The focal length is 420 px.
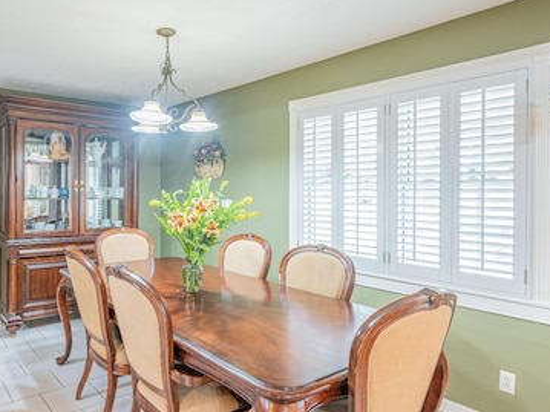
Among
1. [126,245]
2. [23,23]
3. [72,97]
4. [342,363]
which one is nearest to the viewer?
[342,363]

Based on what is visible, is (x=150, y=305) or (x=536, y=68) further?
(x=536, y=68)

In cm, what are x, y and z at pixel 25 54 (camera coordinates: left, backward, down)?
(192, -287, -117)

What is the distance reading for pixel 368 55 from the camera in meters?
3.11

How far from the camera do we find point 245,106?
13.4 ft

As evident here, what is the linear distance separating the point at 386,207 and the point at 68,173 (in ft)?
9.92

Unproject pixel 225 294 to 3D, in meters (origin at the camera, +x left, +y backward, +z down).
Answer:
(0.30, -2.41, 0.50)

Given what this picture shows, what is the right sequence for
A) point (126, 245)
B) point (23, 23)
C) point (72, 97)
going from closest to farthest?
1. point (23, 23)
2. point (126, 245)
3. point (72, 97)

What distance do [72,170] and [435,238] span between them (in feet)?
10.8

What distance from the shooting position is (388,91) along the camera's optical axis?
299cm

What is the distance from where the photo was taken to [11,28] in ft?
7.75

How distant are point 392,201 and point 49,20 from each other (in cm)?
251

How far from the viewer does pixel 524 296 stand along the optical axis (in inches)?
99.4

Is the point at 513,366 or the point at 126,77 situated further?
the point at 126,77

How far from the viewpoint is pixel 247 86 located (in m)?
4.07

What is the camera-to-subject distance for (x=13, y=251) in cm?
354

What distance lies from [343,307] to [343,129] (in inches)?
58.2

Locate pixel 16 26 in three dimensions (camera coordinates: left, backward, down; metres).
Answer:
(1.64, -2.34, -1.14)

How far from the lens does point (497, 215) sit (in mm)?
2581

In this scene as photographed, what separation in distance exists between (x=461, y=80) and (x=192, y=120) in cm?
167

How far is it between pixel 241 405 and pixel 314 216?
1.83 meters

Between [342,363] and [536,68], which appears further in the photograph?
[536,68]

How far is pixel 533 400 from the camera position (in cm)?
255
